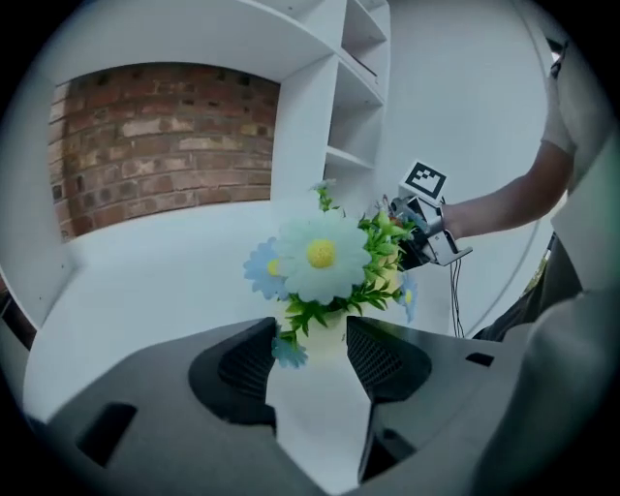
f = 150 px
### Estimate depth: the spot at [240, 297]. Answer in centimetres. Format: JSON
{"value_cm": 21.9}

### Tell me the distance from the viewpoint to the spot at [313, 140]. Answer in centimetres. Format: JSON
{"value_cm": 30.9}

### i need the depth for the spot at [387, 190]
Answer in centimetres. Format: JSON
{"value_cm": 47.2}

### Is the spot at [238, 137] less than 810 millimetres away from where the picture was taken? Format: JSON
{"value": true}

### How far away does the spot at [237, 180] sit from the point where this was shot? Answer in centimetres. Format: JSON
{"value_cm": 47.1}

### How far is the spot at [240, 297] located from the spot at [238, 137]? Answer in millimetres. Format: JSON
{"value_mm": 510}

